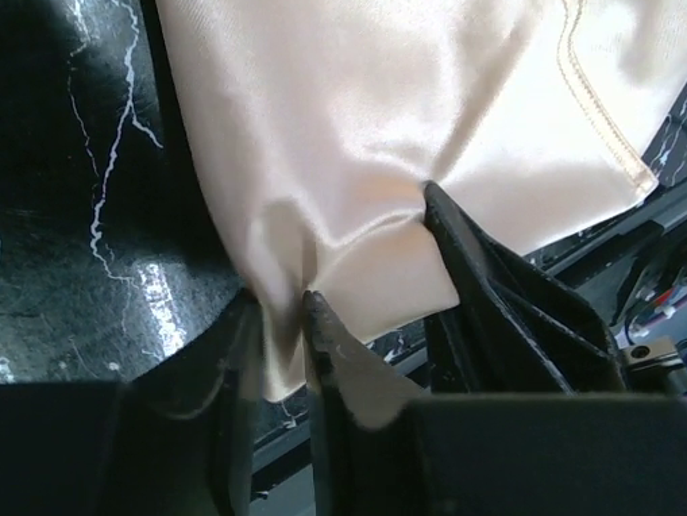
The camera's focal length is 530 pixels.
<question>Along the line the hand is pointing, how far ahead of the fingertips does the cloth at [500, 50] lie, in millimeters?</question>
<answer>73</answer>
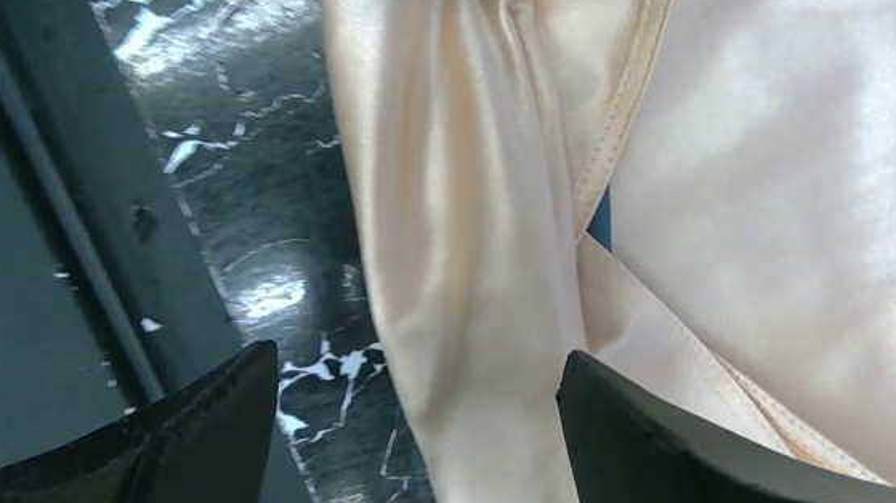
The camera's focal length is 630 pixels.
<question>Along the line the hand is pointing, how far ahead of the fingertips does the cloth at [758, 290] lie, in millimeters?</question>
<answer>43</answer>
